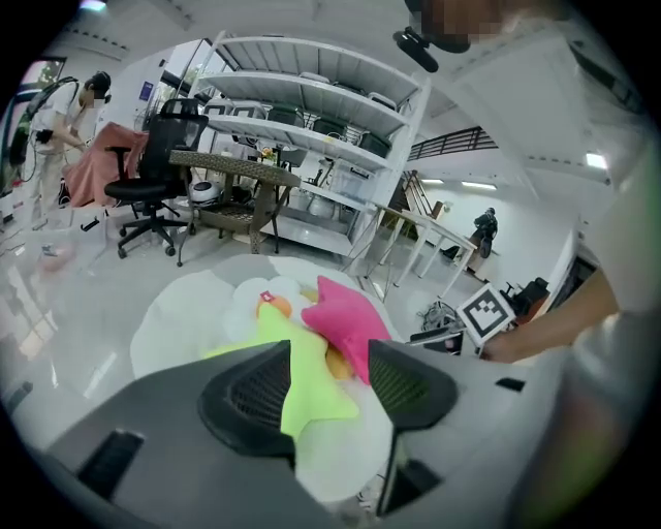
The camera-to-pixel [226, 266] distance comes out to 0.62 metres.
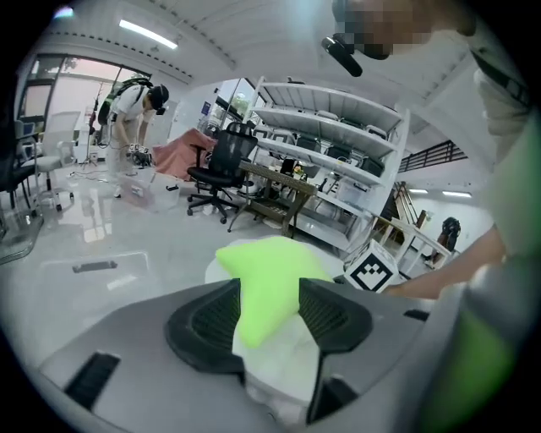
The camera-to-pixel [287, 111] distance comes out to 1.34 metres.
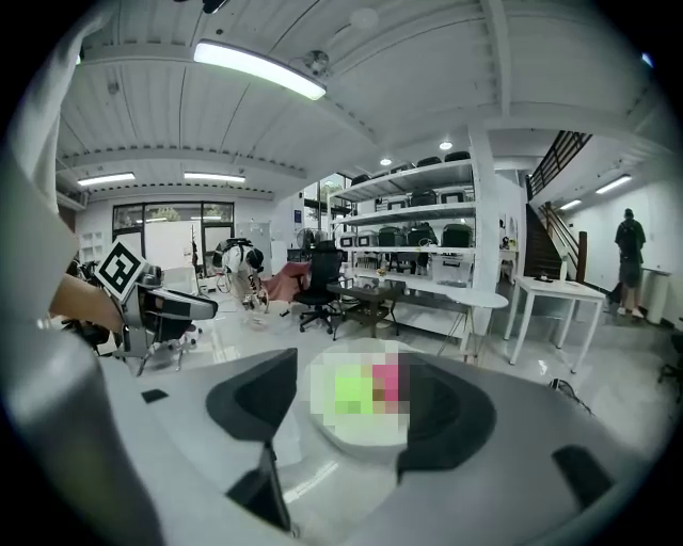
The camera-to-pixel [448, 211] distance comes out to 1.48 metres.
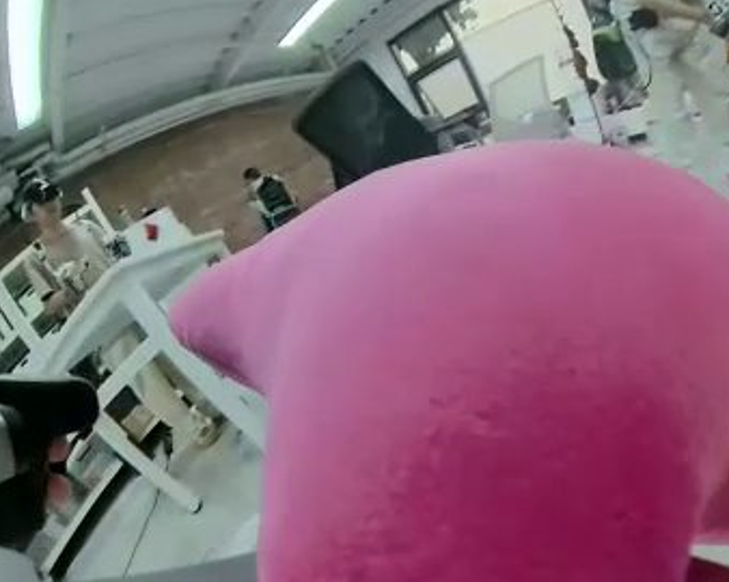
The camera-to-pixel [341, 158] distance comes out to 1.46 metres.
